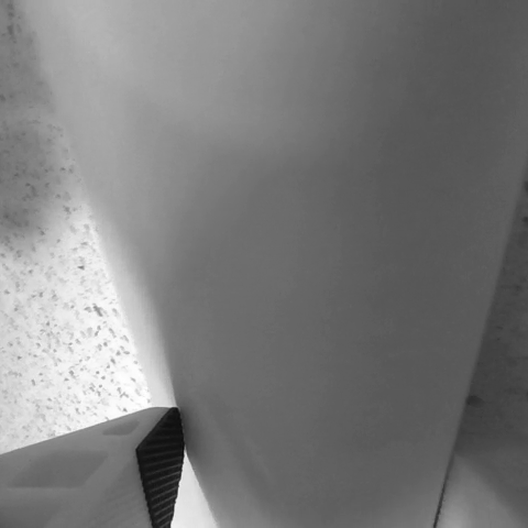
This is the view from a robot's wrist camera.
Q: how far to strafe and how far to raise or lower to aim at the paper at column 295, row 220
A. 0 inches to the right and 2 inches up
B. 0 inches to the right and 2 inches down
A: A.
